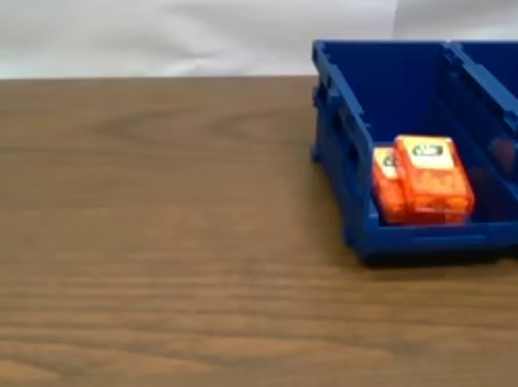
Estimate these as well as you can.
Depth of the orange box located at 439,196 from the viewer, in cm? I'd estimate 38.1 cm.
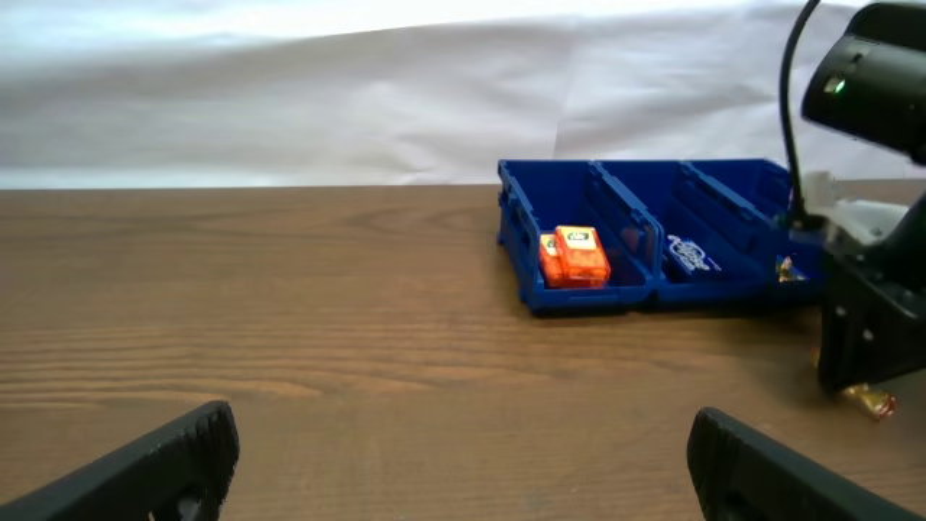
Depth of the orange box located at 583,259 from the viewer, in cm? I'd estimate 38.6 cm.
